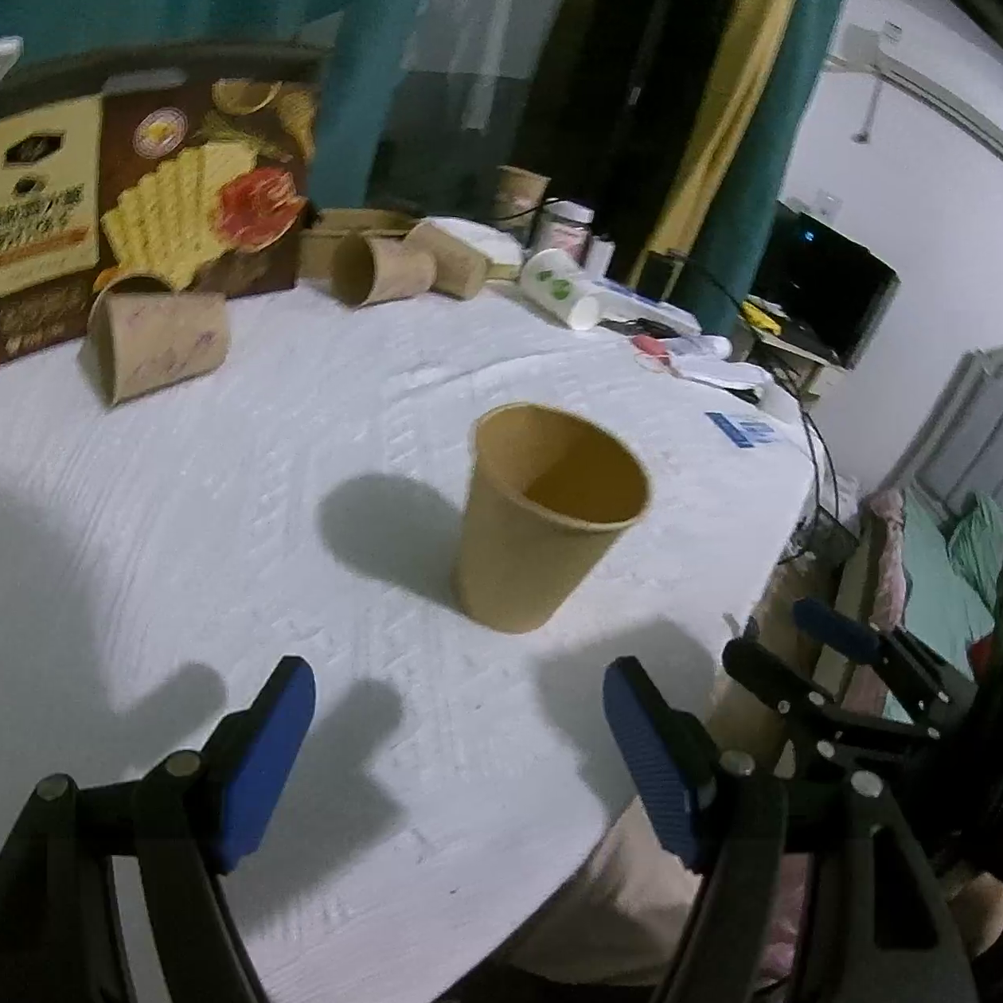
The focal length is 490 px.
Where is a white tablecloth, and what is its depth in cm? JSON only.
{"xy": [145, 486], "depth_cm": 22.0}
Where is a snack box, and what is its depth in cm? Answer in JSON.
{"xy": [129, 224], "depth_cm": 26.9}
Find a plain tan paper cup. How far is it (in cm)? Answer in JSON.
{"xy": [547, 518], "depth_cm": 15.2}
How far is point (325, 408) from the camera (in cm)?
29.9
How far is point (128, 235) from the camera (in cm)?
27.6
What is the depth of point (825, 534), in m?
1.549
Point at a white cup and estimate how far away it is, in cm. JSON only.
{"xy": [563, 287], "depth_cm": 46.5}
